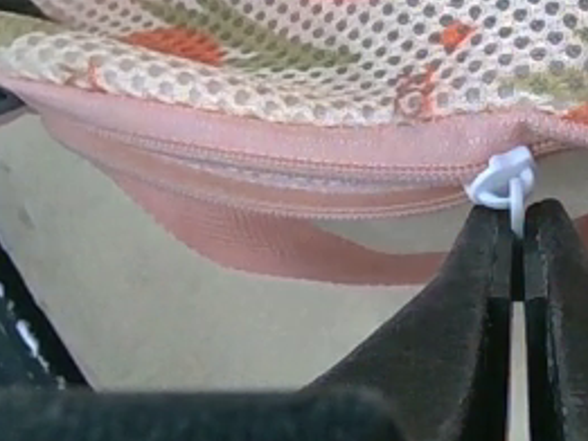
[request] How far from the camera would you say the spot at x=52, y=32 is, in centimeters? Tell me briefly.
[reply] Looks like 17.0 cm.
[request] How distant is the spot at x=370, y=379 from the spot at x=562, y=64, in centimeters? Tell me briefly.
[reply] Approximately 6.0 cm.
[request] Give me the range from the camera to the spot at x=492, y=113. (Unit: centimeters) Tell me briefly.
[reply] 12.7 cm or so.
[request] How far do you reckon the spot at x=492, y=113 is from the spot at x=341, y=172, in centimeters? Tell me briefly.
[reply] Close to 2.5 cm.
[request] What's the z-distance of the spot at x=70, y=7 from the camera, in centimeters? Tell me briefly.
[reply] 18.8 cm or so.
